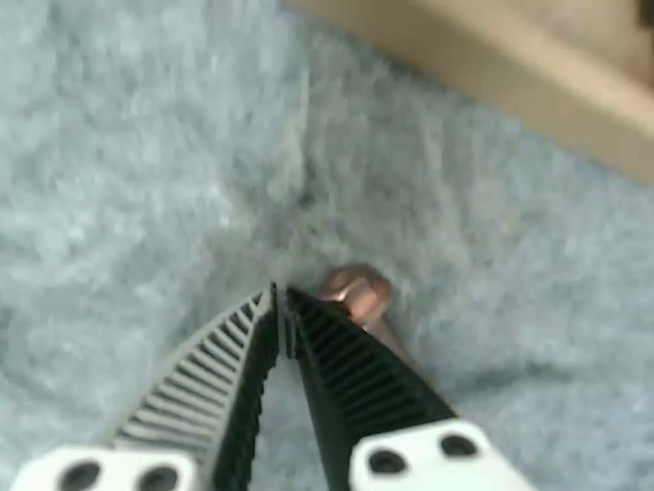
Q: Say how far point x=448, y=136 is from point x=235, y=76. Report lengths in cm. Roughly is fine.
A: around 6 centimetres
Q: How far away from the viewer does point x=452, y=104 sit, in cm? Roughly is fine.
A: around 13 centimetres
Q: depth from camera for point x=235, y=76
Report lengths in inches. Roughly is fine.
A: around 5 inches
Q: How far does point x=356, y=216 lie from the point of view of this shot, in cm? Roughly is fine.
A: around 13 centimetres
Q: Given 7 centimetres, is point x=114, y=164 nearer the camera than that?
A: no
